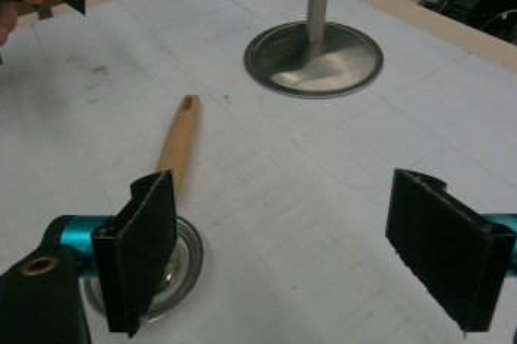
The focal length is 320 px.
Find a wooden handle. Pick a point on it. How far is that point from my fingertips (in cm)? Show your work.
Where the fingertips would meet: pixel (273, 196), depth ≈ 11.2 cm
Wooden handle: pixel (179, 137), depth ≈ 25.7 cm
Ahead = object depth - fingertip depth = 25.7 - 11.2 = 14.5 cm
Right of the fingertips ≈ -6.3 cm
Down from the fingertips ≈ -3.9 cm
Distance = √(ahead² + right² + down²) = √(14.5² + (-6.3)² + (-3.9)²) = 16.3 cm
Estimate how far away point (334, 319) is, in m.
0.180
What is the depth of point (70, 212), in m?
0.239
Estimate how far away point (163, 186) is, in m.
0.091
